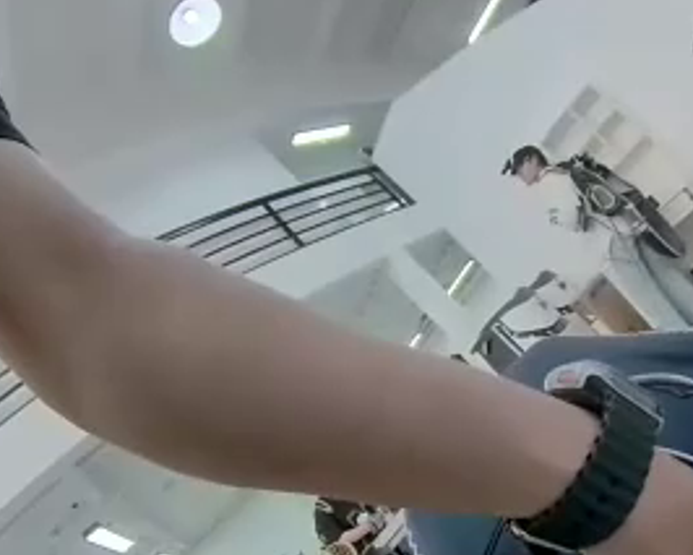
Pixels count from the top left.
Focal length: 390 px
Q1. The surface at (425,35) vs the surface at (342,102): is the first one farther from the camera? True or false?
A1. true

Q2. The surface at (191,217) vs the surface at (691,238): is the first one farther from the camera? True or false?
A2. true

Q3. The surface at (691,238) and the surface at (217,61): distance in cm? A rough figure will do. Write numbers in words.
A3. six hundred thirty-four centimetres

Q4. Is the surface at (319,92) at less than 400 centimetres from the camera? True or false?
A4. false

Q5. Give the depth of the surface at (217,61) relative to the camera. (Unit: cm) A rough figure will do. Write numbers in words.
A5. five hundred seventy-nine centimetres

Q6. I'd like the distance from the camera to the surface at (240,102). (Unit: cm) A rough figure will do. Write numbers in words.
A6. five hundred fifty-eight centimetres

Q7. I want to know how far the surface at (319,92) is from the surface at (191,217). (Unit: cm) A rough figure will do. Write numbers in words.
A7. three hundred centimetres

